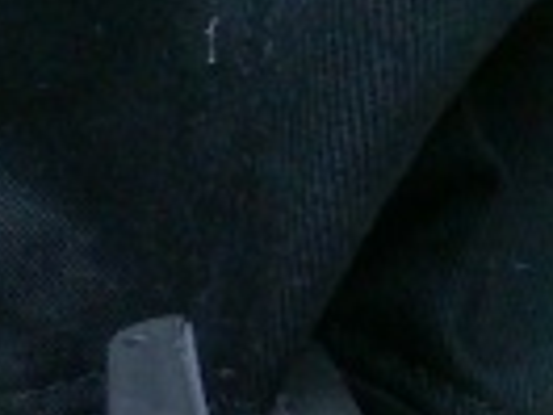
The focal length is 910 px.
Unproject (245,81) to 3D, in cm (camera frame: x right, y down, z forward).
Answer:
(-0.3, -1.1, 8.5)

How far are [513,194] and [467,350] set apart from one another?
17mm

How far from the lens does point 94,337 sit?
94 millimetres

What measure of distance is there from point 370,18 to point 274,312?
2.7 cm

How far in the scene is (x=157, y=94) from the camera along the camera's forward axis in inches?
3.47

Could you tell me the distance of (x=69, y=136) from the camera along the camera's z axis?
0.09m

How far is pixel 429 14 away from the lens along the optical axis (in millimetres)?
80

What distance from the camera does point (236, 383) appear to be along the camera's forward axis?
0.287 ft

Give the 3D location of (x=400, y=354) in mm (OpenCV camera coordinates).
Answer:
(14, 17, 106)

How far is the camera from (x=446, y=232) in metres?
0.10

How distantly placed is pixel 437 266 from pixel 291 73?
0.03 metres

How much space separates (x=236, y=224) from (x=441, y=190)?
0.03 metres

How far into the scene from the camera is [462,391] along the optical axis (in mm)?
104

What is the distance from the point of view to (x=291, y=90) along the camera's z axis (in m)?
0.08

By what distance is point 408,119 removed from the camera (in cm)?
8.3

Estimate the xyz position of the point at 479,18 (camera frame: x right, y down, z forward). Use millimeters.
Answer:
(16, -15, 81)

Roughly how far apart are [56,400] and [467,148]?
0.05 meters
